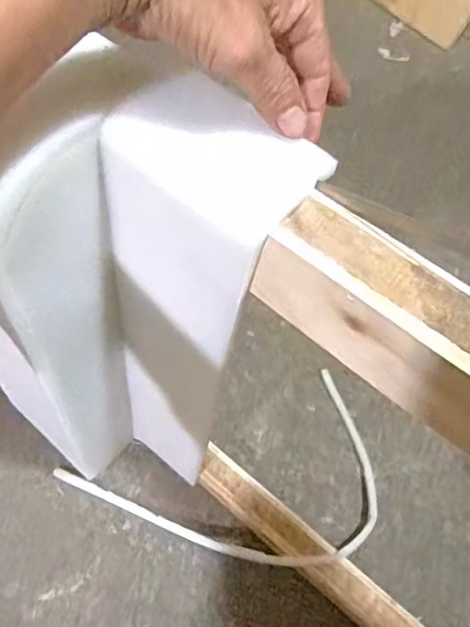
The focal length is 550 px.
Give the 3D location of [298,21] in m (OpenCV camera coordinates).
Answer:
(0.029, -0.134, 0.249)

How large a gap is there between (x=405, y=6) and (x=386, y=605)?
1.240m

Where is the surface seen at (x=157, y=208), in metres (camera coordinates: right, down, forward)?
(-0.043, -0.059, 0.304)

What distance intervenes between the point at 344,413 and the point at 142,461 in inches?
11.46

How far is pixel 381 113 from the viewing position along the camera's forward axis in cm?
110.8

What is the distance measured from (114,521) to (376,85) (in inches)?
38.11

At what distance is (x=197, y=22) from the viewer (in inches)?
8.65

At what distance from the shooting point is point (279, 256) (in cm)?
27.1

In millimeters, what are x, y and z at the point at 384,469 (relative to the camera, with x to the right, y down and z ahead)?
(201, 210, 778)

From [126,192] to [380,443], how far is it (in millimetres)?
602

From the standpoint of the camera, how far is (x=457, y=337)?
0.801 ft

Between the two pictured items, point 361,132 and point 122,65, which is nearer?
point 122,65

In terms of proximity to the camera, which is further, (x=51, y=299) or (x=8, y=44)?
(x=51, y=299)

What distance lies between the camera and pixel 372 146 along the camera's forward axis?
1.033 metres

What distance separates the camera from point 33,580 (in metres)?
0.666

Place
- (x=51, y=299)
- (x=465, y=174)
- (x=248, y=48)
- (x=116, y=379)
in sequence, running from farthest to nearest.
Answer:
(x=465, y=174)
(x=116, y=379)
(x=51, y=299)
(x=248, y=48)

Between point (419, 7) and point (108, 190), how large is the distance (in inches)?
48.90

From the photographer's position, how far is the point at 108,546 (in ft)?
2.279

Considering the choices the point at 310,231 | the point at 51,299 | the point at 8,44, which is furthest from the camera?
the point at 51,299

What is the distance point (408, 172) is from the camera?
1012mm

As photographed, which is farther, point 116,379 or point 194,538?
point 194,538

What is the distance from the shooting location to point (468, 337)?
244 millimetres

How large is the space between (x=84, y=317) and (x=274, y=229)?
19.9 cm
